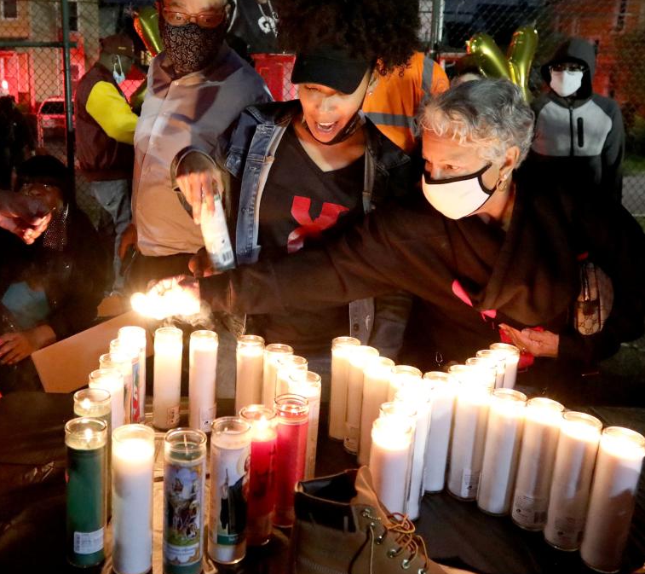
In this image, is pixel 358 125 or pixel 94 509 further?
pixel 358 125

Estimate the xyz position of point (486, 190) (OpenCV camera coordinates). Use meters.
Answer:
(0.57, -0.34, 2.44)

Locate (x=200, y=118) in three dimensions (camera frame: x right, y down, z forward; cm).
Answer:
(-53, -73, 310)

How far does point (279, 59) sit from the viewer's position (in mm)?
5949

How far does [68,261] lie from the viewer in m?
4.02

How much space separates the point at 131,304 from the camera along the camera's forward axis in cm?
284

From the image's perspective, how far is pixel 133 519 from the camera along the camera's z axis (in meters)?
1.66

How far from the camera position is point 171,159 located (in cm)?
309

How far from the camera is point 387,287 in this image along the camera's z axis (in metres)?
2.89

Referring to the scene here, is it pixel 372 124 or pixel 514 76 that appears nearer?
pixel 372 124

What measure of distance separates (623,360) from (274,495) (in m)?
4.69

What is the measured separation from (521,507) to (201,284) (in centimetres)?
146

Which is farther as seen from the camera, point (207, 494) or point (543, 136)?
point (543, 136)

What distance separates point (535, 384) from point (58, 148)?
575 inches

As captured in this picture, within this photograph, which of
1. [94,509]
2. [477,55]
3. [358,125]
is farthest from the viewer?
[477,55]

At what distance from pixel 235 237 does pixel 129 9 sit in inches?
154

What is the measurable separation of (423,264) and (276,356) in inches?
30.0

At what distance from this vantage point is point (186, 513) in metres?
1.65

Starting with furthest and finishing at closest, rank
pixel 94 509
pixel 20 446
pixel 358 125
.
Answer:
pixel 358 125 → pixel 20 446 → pixel 94 509

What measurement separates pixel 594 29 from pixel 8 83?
1500 cm

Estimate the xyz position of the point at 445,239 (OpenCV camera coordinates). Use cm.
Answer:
(47, -18, 267)

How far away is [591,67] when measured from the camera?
497cm

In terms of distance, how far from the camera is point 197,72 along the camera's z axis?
3104 mm
